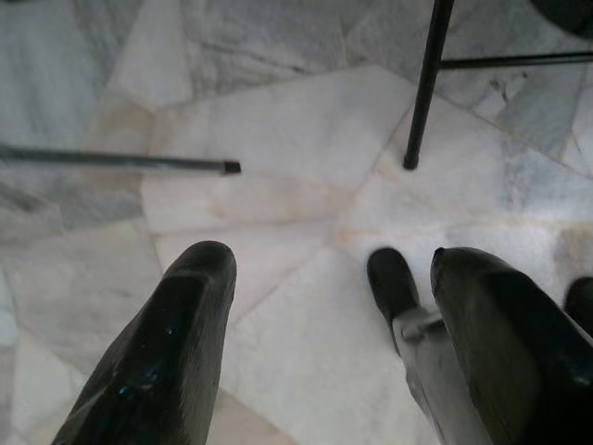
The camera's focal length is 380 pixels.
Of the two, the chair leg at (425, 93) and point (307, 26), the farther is point (307, 26).
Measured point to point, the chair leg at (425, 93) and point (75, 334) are 759 mm apart.
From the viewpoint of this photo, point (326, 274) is 668 mm away.
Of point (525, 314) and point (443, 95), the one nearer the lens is point (525, 314).
